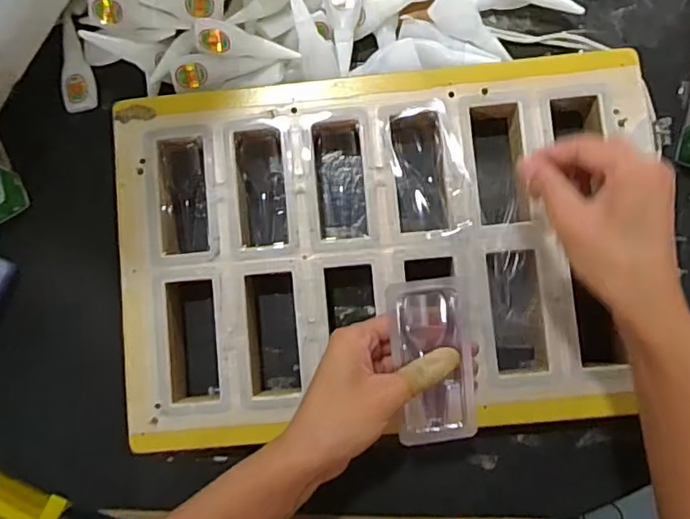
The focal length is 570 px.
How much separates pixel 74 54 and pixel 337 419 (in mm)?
388

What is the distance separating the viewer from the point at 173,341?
44.9 centimetres

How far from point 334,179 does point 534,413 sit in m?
0.238

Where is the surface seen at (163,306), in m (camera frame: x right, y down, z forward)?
(-0.142, 0.037, 0.441)

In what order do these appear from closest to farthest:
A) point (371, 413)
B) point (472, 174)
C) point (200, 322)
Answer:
point (371, 413)
point (472, 174)
point (200, 322)

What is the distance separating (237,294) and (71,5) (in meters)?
0.291

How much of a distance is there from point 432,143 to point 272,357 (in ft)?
0.707

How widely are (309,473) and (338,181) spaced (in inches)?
8.92

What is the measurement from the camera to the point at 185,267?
1.456 feet

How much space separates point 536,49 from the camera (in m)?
0.479

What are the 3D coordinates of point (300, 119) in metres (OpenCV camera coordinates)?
(-0.035, -0.110, 0.446)

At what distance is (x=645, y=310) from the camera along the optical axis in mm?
313

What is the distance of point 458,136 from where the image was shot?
43.9cm

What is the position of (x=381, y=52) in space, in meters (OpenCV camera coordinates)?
(0.031, -0.172, 0.470)

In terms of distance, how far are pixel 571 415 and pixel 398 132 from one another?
0.251 metres

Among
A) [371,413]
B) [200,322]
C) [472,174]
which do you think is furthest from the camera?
[200,322]

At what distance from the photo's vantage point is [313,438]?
33.5cm

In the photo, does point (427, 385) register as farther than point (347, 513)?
No

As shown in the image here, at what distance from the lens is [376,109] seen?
1.461 ft

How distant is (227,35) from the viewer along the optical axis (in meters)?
0.454

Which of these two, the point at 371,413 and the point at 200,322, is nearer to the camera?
the point at 371,413

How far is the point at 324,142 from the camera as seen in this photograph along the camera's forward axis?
17.72 inches

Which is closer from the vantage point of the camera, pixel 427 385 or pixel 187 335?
pixel 427 385
